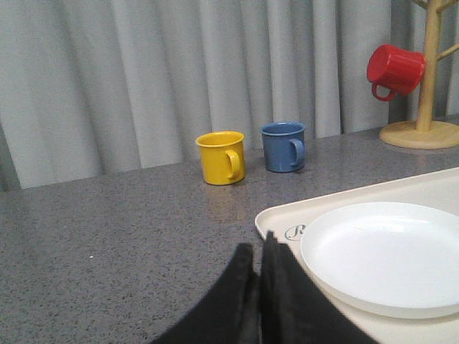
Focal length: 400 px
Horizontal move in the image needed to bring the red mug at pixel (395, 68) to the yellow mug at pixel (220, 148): left.
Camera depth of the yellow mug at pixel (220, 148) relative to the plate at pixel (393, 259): farther.
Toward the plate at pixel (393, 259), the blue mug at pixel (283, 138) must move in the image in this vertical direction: down.
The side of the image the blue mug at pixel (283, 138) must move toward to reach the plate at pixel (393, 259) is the right.
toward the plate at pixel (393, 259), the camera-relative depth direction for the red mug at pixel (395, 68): closer
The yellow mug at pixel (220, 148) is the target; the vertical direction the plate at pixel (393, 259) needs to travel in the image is up.
